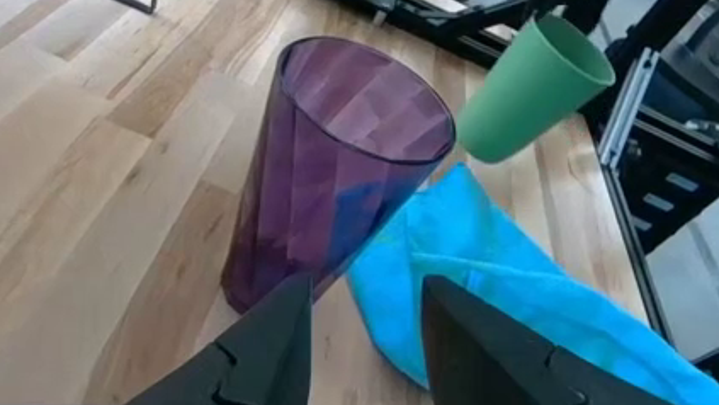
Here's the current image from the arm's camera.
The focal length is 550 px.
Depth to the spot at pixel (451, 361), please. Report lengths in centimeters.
Approximately 8.7cm.
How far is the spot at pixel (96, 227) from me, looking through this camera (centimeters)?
I'd say 33.0cm.
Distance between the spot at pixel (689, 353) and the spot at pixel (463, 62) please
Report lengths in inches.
Best guess: 70.0in.
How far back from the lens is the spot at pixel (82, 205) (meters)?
The spot at pixel (82, 205) sits about 0.338m away.
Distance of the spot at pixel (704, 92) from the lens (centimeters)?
Estimated at 225.0cm.
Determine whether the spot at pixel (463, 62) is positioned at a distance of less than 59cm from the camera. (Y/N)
N
